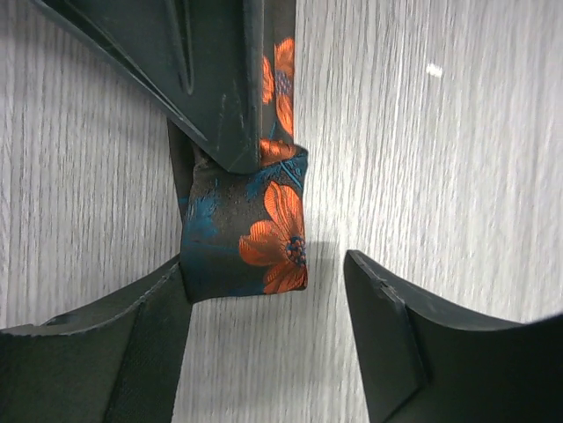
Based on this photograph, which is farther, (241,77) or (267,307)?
(267,307)

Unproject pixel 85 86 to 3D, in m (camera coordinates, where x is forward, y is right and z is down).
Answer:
(0.143, -0.082, -0.053)

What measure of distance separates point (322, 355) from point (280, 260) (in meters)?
0.069

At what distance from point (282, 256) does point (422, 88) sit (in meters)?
0.114

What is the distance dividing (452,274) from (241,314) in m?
0.110

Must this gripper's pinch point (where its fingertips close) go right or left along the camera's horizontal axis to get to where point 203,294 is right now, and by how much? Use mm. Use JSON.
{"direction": "left", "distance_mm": 26}

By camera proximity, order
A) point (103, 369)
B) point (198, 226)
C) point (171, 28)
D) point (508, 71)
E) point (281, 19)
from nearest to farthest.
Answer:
1. point (103, 369)
2. point (171, 28)
3. point (198, 226)
4. point (281, 19)
5. point (508, 71)

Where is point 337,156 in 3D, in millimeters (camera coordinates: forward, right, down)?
(164, 26, -27)

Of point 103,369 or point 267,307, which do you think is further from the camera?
point 267,307

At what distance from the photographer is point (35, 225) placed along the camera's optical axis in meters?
0.142

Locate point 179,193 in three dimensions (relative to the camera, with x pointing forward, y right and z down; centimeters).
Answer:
(14.8, -4.4, -0.9)

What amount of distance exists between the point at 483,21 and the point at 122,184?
19.5 cm

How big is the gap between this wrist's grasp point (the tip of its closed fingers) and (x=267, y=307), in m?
0.028

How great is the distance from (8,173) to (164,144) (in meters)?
0.063

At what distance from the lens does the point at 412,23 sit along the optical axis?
16.9 cm

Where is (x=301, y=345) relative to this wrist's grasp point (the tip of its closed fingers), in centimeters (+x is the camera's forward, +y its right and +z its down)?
(1.5, 1.2, 4.4)

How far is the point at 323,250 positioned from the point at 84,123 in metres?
0.118

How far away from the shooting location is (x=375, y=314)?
106 mm

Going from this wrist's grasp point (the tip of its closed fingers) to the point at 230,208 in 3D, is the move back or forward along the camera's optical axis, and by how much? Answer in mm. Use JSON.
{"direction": "back", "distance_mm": 26}

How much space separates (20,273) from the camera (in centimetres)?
14.1

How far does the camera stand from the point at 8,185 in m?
0.139

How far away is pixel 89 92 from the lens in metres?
0.144

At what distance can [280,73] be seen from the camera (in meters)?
0.138

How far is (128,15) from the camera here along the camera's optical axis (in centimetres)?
9.5

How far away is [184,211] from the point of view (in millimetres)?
147

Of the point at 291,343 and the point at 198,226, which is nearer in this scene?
the point at 198,226

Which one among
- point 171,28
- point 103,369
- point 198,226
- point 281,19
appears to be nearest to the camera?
point 103,369
